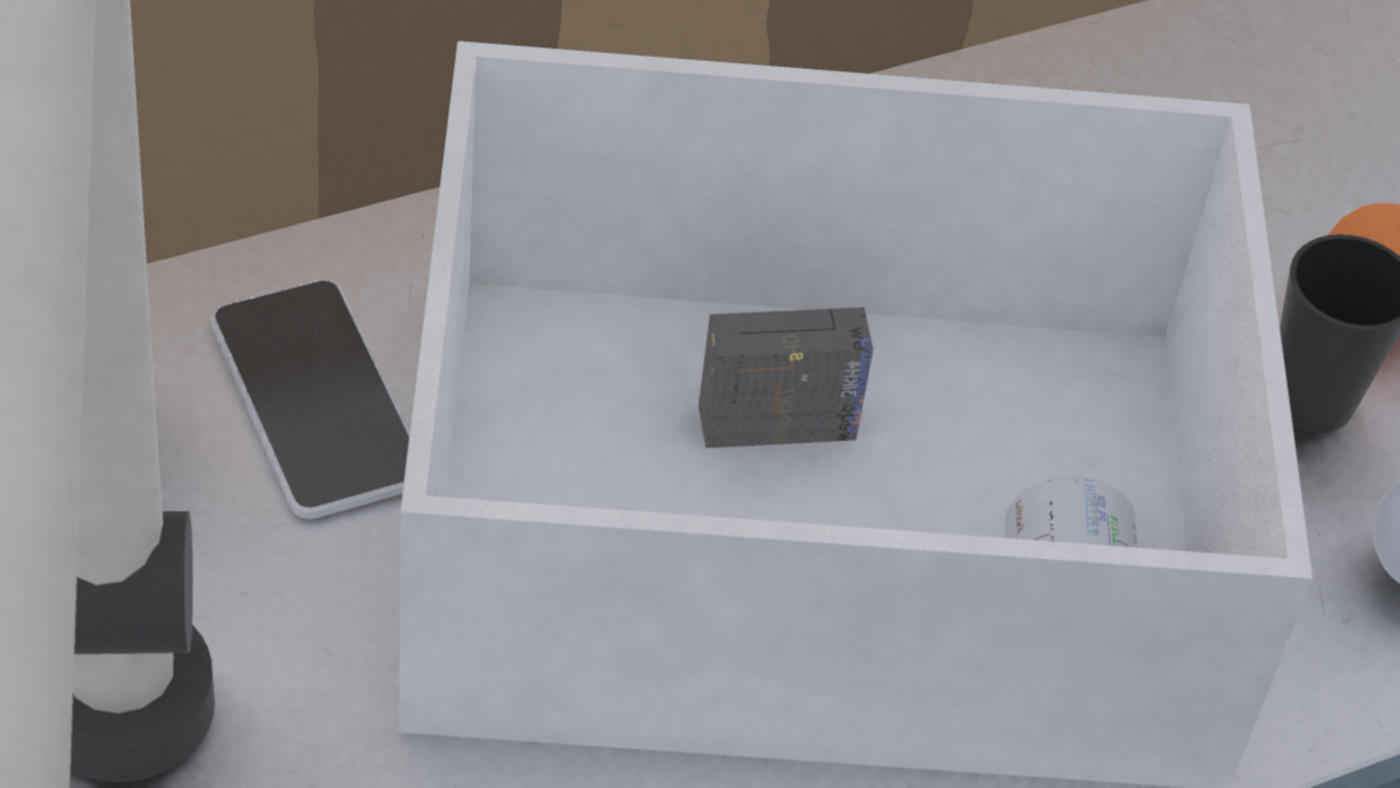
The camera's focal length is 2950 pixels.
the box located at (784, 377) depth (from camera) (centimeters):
150
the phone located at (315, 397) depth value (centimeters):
153
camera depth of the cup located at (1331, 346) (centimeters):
152
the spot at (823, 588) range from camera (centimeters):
131
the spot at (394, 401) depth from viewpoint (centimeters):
153
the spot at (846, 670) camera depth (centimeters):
136
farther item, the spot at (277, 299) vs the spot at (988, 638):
spot at (277, 299)
